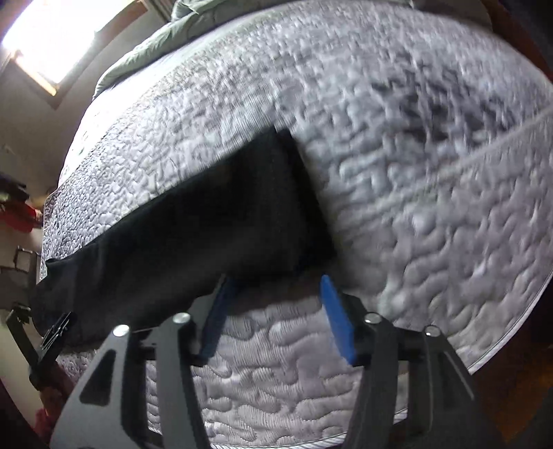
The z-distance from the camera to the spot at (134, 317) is 6.4 inches.
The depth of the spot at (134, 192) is 8.7 inches.
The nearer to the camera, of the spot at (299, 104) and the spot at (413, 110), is the spot at (413, 110).
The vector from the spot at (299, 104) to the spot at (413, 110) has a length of 3.9 inches.
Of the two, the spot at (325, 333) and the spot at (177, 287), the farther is the spot at (177, 287).
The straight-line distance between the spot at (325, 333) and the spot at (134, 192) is 10.2 inches.
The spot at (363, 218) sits 5.0 inches from the camera.
